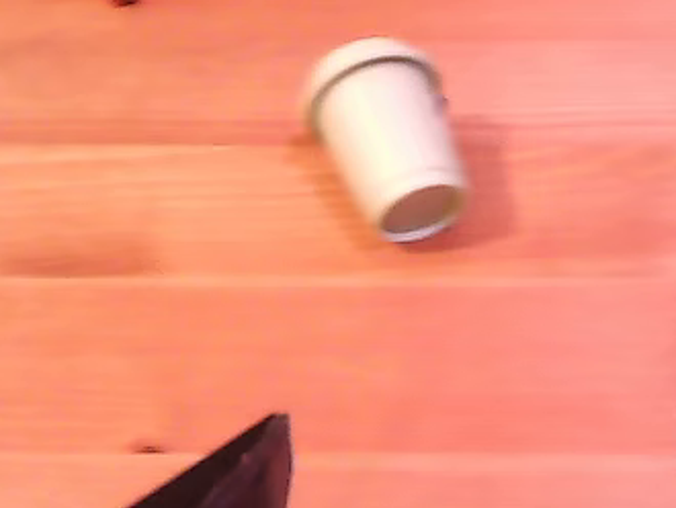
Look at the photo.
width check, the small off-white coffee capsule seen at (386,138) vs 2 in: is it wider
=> no
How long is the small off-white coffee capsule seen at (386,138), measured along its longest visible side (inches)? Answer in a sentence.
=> The true length of the small off-white coffee capsule seen at (386,138), not its pixel size, is 2.0 in.
